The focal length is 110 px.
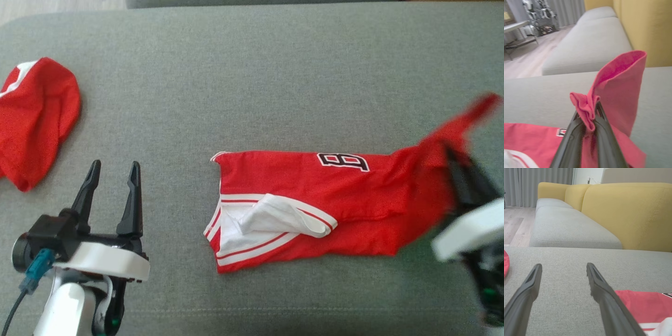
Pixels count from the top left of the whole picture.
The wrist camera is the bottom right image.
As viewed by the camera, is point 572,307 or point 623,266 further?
point 623,266

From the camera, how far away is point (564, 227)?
708 millimetres

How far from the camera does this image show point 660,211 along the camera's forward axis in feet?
2.189

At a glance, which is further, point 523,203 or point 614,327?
point 523,203

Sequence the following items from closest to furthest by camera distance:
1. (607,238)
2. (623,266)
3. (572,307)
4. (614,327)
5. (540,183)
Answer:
(614,327) → (572,307) → (623,266) → (607,238) → (540,183)

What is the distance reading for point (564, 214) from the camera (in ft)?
3.422

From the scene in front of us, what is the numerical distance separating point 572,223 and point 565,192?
2.139 metres

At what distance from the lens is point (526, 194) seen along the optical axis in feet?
10.016

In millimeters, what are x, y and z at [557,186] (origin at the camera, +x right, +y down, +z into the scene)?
(-673, -1462, 2512)

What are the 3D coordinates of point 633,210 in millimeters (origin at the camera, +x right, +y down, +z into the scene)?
(271, -254, 766)

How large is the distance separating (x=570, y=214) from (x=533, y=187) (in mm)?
2815

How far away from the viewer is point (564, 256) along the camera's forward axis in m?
0.378

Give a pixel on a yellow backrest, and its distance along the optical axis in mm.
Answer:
(636, 214), 747 mm

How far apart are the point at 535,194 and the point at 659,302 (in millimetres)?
3791

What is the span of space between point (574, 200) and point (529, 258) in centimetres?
179.5

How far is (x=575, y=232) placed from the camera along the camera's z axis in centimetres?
68.6

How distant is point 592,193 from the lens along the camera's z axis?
4.345 feet

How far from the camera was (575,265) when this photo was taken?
0.339 meters
